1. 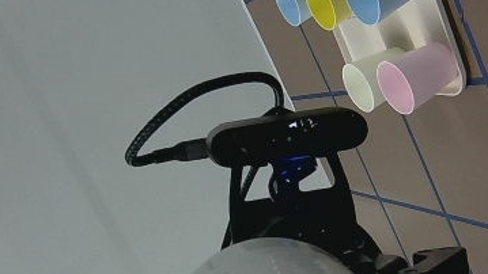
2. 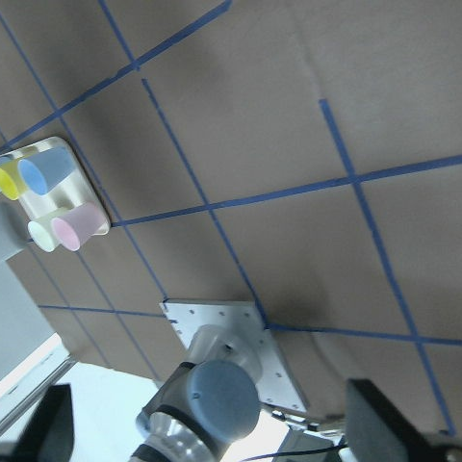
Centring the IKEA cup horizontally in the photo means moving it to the right.
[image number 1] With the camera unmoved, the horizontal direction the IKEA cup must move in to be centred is left.
